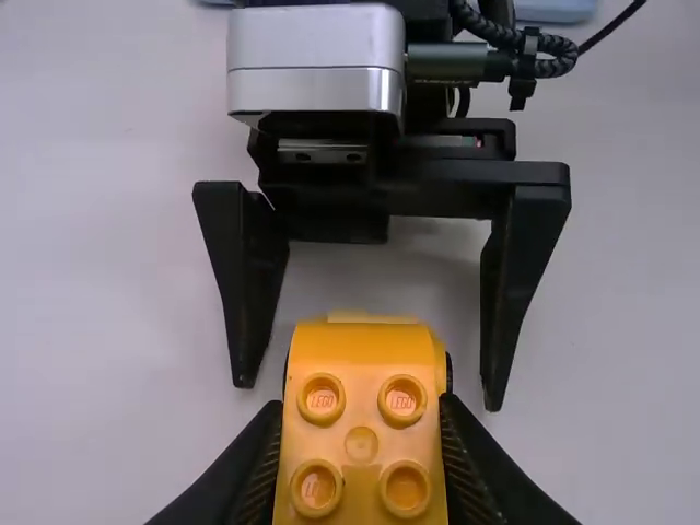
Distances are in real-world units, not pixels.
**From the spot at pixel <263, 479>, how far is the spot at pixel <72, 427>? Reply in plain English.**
The distance separating the spot at pixel <263, 479> and the spot at pixel <72, 427> is roughly 139 millimetres.

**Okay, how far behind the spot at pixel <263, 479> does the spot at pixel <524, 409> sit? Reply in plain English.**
The camera's distance to the spot at pixel <524, 409> is greater than its distance to the spot at pixel <263, 479> by 101 millimetres.

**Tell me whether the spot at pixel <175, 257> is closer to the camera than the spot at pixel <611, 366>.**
Nope

